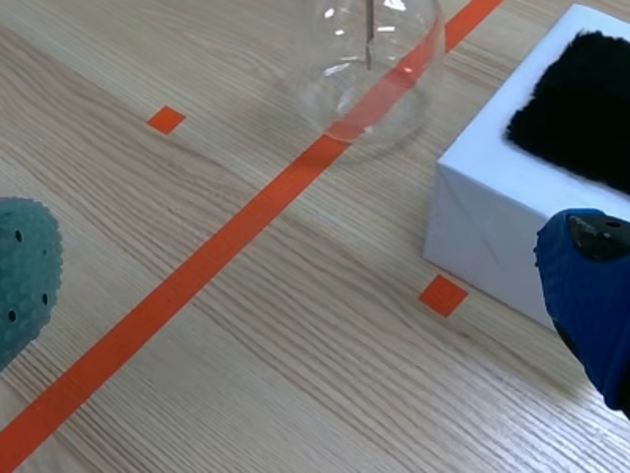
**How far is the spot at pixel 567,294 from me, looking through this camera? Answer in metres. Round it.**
approx. 0.10 m

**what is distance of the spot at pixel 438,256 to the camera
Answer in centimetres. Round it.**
approx. 32 cm

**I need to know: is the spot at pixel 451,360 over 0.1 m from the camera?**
yes

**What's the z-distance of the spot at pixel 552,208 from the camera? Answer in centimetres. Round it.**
approx. 25 cm

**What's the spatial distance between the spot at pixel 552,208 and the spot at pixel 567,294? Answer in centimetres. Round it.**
approx. 17 cm

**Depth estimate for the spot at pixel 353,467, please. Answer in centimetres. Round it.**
approx. 28 cm

